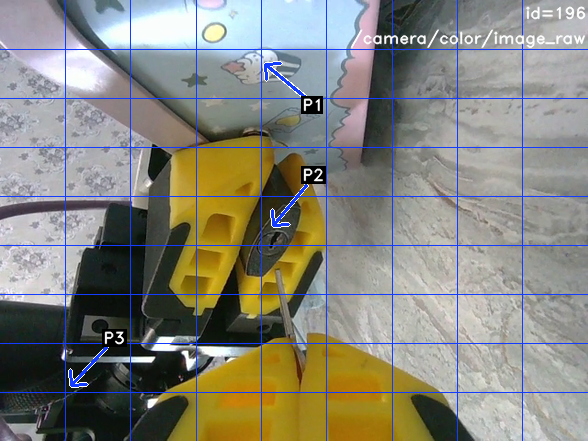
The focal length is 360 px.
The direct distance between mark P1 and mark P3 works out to 18.6 cm.
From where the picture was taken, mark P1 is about 9.5 cm away.
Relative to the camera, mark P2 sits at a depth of 11.7 cm.
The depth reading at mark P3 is 18.1 cm.
